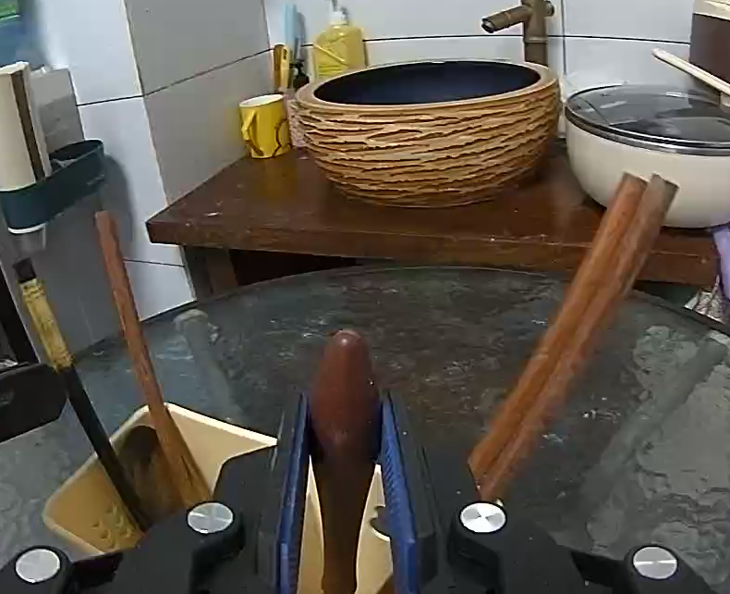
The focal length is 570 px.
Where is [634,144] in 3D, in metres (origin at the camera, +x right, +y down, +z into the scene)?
(0.296, -0.161, 0.556)

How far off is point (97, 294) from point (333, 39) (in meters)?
0.645

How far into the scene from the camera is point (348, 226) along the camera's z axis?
723 millimetres

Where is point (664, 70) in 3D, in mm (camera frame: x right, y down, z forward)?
(547, -397, 865)

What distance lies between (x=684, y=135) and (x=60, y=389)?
0.620 metres

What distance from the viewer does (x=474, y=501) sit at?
8.8 cm

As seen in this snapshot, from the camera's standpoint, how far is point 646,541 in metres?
0.295

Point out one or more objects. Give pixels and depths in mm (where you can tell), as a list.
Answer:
- wooden stand (434,229): 682 mm
- woven basin (425,137): 651 mm
- round glass table (711,451)
- single brown chopstick (129,331): 205 mm
- spoon (346,433): 118 mm
- white lidded pan (665,155): 538 mm

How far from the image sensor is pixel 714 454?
0.339 m

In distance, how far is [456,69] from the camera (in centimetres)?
90.9

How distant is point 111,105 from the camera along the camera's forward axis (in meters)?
0.816

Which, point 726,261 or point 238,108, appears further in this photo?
point 238,108

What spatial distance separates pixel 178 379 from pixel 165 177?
1.618ft

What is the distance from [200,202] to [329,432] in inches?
32.09

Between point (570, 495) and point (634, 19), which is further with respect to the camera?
point (634, 19)

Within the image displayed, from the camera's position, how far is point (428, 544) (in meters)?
0.076

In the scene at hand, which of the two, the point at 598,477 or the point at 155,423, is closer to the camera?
the point at 155,423

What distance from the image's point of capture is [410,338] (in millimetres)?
509
